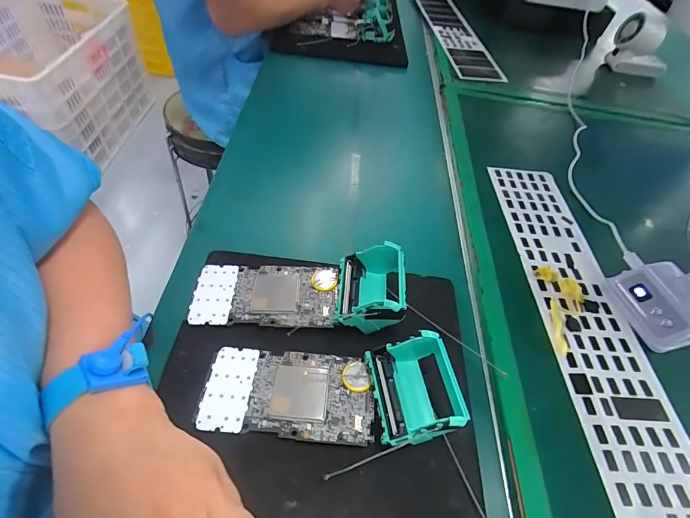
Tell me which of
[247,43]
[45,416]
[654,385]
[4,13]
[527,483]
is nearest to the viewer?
[45,416]

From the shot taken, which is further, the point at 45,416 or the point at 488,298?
the point at 488,298

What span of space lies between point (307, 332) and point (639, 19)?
27.16 inches

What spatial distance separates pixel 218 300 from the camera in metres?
0.326

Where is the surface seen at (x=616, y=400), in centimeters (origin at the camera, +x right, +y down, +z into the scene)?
(22.5, 11.7, 30.6)

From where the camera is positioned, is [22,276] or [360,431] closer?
[22,276]

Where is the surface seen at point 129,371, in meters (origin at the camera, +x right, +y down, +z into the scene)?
(-0.132, 0.069, 0.226)

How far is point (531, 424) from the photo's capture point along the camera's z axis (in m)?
0.288

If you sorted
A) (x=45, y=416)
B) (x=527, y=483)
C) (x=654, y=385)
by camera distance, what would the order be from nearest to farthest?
1. (x=45, y=416)
2. (x=527, y=483)
3. (x=654, y=385)

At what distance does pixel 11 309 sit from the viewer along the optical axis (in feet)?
0.684

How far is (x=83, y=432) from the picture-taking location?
0.654ft

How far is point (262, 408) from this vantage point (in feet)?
0.898

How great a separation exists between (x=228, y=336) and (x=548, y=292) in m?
0.304

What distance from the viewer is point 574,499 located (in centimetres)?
25.8

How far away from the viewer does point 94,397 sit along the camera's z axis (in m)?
0.213

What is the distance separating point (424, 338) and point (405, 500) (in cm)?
11.1

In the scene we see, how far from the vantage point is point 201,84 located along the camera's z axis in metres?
0.704

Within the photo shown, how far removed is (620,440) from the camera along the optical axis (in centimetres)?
28.6

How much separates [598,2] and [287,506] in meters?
0.799

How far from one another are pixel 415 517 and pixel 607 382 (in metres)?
0.200

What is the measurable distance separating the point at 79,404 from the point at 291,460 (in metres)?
0.138

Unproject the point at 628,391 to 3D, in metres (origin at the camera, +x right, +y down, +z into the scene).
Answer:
(0.240, 0.112, 0.313)

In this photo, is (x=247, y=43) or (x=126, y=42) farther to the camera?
(x=126, y=42)
